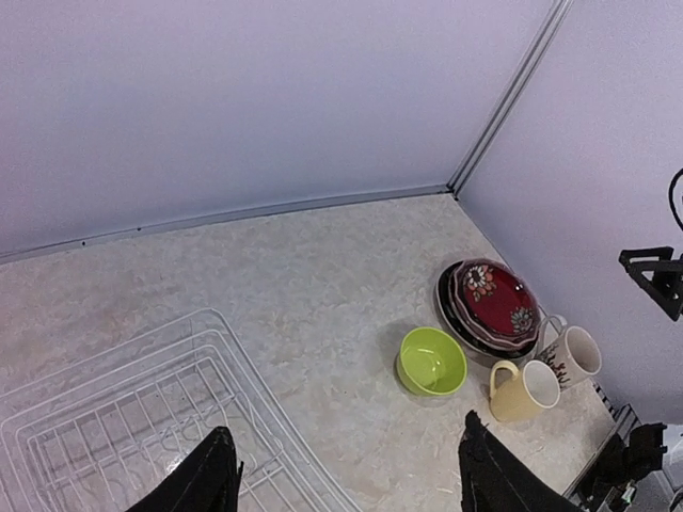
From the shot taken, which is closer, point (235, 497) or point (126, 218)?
point (235, 497)

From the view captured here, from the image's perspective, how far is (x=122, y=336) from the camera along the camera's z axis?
17.89 inches

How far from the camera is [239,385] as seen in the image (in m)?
0.472

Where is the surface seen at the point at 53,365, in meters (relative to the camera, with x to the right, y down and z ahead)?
(-0.388, 0.146, 0.389)

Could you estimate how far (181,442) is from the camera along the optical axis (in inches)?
15.65

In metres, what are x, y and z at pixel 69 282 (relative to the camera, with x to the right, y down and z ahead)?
(-0.416, 0.039, 0.471)

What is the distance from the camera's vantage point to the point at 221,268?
0.583 meters

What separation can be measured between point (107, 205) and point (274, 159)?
0.993 ft

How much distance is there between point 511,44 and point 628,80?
263mm

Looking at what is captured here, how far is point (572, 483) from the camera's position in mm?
498

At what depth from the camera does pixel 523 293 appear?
67.1 centimetres

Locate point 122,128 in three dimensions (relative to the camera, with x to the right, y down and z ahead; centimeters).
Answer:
(-31.2, -18.1, 45.0)

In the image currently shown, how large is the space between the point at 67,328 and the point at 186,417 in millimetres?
217

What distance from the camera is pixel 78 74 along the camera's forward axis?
1.159 ft

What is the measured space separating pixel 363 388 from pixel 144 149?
48.1 centimetres

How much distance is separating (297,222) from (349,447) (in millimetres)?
412

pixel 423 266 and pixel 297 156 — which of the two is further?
pixel 423 266

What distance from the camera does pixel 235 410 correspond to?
1.472 ft

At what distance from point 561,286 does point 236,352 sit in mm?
729

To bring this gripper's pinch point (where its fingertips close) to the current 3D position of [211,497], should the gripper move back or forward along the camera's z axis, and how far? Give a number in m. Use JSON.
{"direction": "back", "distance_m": 0.020}

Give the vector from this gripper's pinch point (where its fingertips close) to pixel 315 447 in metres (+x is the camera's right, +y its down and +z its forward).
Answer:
(-0.037, 0.197, 0.353)

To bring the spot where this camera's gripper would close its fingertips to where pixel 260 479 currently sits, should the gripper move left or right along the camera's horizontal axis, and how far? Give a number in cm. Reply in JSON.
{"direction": "left", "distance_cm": 10.1}

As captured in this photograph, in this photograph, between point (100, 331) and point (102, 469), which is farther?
point (100, 331)

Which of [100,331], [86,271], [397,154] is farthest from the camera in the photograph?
[397,154]

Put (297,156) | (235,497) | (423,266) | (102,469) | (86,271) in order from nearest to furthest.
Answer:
(235,497), (102,469), (86,271), (297,156), (423,266)

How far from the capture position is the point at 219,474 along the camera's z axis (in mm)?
79

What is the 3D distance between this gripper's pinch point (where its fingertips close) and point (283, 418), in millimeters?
408
